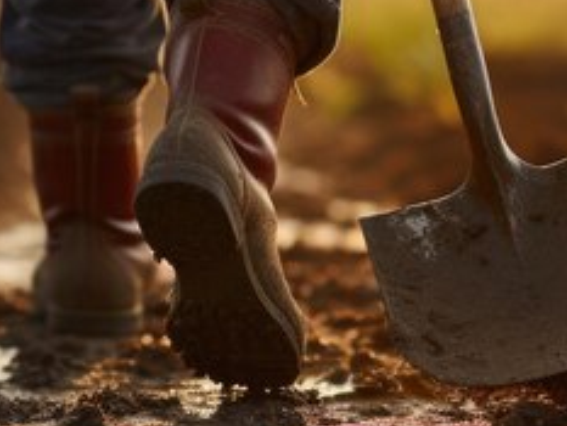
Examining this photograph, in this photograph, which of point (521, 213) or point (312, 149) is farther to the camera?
point (312, 149)

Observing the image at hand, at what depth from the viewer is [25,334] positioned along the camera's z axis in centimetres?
324

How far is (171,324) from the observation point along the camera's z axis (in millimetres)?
2458

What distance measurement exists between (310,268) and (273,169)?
1.40 metres

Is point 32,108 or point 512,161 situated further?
point 32,108

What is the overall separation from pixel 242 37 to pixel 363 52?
1141 centimetres

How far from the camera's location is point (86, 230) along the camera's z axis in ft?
10.5

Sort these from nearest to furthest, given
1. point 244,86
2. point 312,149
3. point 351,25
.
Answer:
point 244,86 → point 312,149 → point 351,25

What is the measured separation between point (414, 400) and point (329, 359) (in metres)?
0.37

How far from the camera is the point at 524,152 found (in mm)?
5562

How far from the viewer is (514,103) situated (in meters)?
7.99

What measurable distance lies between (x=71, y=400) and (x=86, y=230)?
0.64 metres

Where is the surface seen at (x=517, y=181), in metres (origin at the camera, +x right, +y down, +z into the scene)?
(0.34, -0.05, 2.56)

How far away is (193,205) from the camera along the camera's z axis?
7.52 feet

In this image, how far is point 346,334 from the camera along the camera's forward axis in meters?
3.16

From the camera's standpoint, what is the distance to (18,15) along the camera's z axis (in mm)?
3218

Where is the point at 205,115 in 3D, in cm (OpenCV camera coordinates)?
(-11, -14, 242)

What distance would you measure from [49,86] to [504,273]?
108 centimetres

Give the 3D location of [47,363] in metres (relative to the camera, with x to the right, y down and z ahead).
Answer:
(-0.40, 0.25, 2.91)

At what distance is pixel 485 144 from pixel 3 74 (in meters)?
1.13

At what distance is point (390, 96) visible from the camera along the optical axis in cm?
923

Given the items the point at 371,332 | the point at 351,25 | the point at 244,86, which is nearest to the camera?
the point at 244,86
